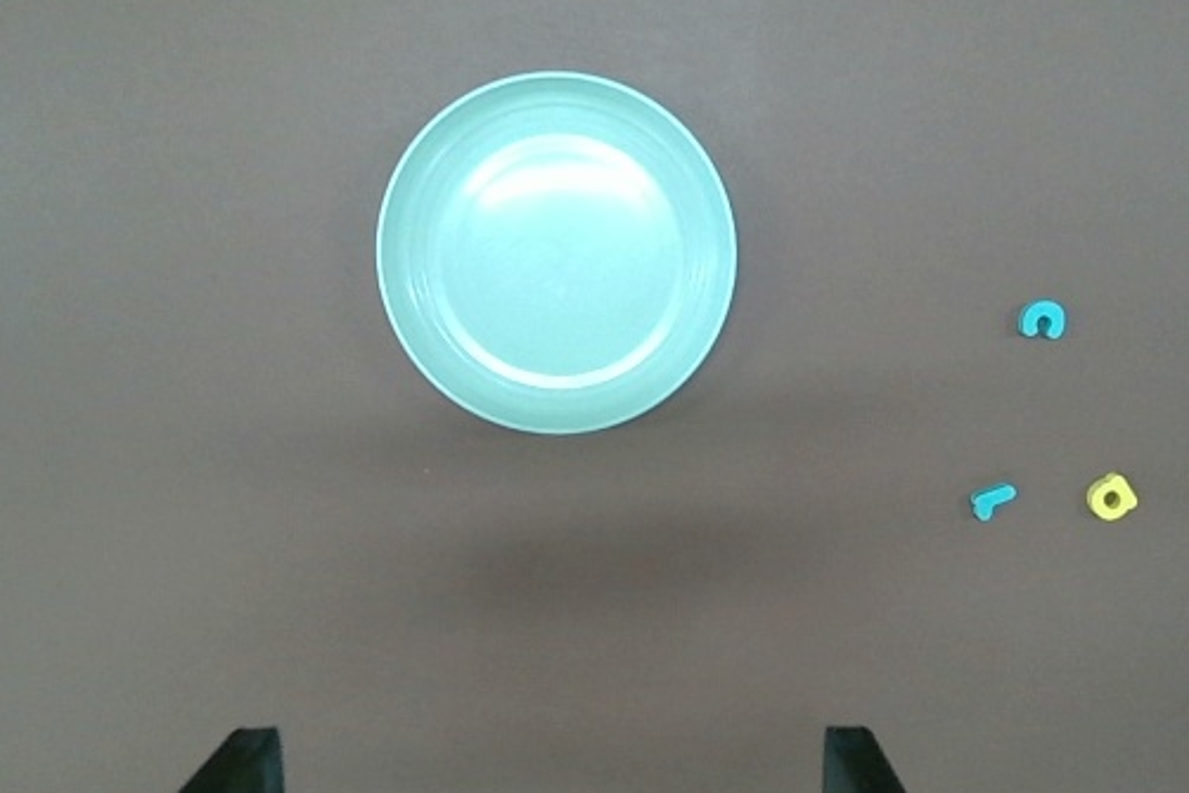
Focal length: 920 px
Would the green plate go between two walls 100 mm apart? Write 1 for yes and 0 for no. 0
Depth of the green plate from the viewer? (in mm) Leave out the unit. 523
